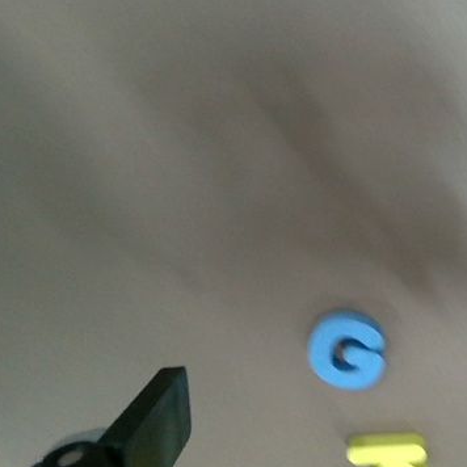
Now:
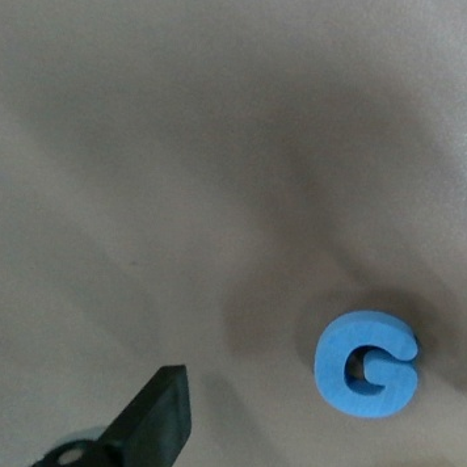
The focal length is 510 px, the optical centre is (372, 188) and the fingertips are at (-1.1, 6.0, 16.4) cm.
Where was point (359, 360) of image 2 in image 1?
[341, 347]
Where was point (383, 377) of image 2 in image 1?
[359, 360]
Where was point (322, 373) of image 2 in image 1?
[312, 353]
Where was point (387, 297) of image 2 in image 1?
[363, 301]
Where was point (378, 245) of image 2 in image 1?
[357, 265]
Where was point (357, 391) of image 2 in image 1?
[340, 369]
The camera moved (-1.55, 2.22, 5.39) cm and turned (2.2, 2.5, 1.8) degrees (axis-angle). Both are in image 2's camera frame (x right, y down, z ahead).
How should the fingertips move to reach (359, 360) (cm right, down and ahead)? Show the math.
Match in image 1: (341, 347)
Lens distortion: small
Without the rotation = (341, 347) rotated by (-2.2, -2.5, -1.8) degrees = (323, 371)
Parallax in x = 323 - 359 = -36 px
Pixels from centre = 323 - 372 = -49 px
Depth = (focal length * move right - pixels from centre * move ahead) / parallax = (510 * (-1.55) - (-49) * 5.39) / (-36) = (-790.5 - (-264.11)) / (-36) = -526.39 / (-36) = 14.6 cm
Right of the camera = (x - centre x) * depth / focal length = (359 - 372) * 14.6 / 510 = -0.4 cm
Down from the camera = (y - centre y) * depth / focal length = (360 - 188) * 14.6 / 510 = 4.9 cm
From the fingertips = (right, down, depth) - fingertips = (-0.4, 4.9, 14.6) - (-1.1, 6.0, 16.4) = (0.7, -1.1, -1.8) cm
Would closing now pinch that exact spot? maybe
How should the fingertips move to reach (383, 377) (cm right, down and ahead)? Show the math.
Match in image 1: (359, 360)
Lens distortion: small
Without the rotation = (359, 360) rotated by (-2.2, -2.5, -1.8) degrees = (342, 383)
Parallax in x = 342 - 383 = -41 px
Pixels from centre = 342 - 372 = -30 px
Depth = (focal length * move right - pixels from centre * move ahead) / parallax = (510 * (-1.55) - (-30) * 5.39) / (-41) = (-790.5 - (-161.7)) / (-41) = -628.8 / (-41) = 15.3 cm
Right of the camera = (x - centre x) * depth / focal length = (383 - 372) * 15.3 / 510 = 0.3 cm
Down from the camera = (y - centre y) * depth / focal length = (377 - 188) * 15.3 / 510 = 5.7 cm
From the fingertips = (right, down, depth) - fingertips = (0.3, 5.7, 15.3) - (-1.1, 6.0, 16.4) = (1.4, -0.3, -1.1) cm
Would closing now pinch that exact spot? yes
